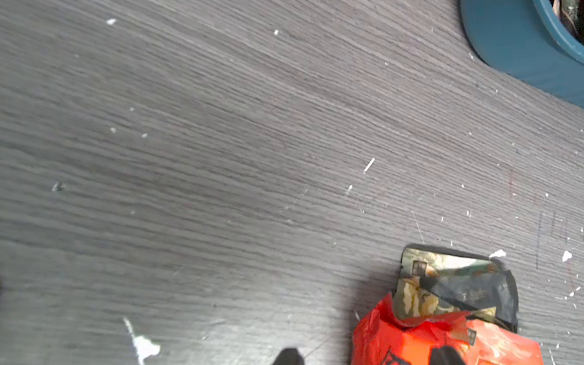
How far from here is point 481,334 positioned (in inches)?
7.09

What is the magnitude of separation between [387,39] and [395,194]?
85mm

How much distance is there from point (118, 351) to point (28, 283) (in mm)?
40

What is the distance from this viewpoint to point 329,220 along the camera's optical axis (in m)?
0.18

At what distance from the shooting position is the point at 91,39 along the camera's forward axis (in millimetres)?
157

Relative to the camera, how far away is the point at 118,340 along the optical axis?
6.11 inches

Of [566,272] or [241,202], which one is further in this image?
[566,272]

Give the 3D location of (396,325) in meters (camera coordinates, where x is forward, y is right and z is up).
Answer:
(0.160, 0.051, -0.064)

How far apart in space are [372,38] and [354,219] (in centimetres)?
9.8

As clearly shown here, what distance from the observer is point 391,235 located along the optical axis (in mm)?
191

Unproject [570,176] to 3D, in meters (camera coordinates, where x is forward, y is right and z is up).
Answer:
(0.237, 0.220, 0.004)

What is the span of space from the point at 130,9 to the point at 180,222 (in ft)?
0.29

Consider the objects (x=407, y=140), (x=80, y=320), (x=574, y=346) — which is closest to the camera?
(x=80, y=320)

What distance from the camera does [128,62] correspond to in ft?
0.53

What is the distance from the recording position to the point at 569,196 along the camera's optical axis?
0.24 m

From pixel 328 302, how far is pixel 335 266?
0.02 meters

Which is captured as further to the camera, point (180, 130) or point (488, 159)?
point (488, 159)

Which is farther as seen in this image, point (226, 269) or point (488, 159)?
point (488, 159)

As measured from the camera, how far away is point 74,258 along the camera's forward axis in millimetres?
153

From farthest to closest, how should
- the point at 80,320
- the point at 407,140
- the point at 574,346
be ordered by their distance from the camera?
the point at 574,346
the point at 407,140
the point at 80,320

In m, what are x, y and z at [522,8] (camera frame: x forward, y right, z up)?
(0.160, 0.121, 0.086)

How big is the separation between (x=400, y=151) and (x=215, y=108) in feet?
0.34

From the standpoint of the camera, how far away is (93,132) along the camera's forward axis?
156 millimetres
